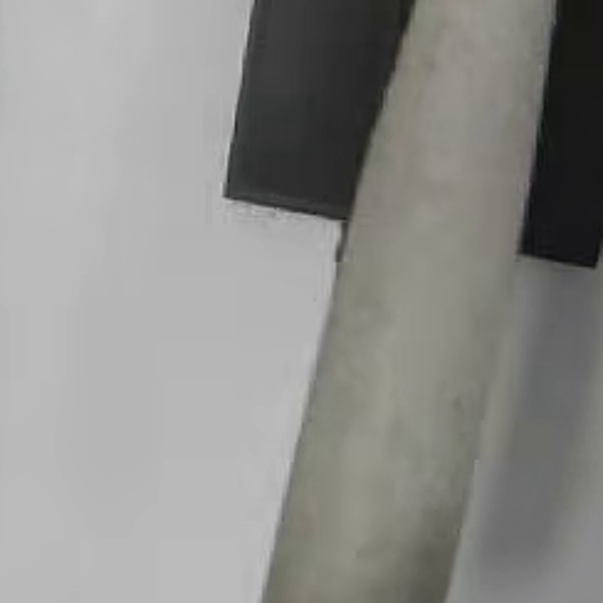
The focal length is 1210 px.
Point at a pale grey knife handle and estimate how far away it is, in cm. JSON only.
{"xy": [379, 500], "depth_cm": 12.1}
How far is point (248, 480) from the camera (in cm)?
27.8
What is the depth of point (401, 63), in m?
0.120
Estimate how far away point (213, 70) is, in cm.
25.4
